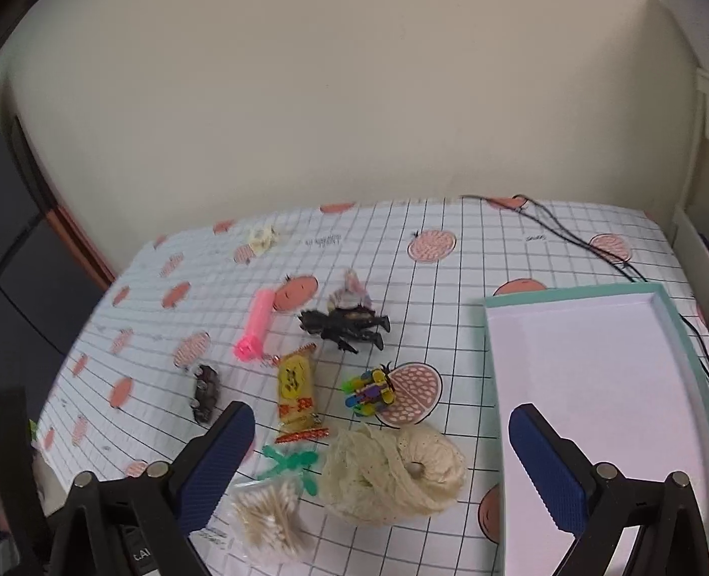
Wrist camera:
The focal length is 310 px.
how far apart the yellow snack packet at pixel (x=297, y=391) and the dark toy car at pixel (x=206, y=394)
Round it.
12 centimetres

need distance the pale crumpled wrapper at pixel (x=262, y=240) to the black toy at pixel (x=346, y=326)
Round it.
27 centimetres

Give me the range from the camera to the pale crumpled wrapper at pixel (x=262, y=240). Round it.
52 centimetres

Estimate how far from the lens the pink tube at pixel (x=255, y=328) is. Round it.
37 centimetres

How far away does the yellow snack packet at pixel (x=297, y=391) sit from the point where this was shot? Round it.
28 centimetres

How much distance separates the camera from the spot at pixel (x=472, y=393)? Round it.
26 centimetres

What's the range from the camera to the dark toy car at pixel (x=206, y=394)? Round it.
31 centimetres

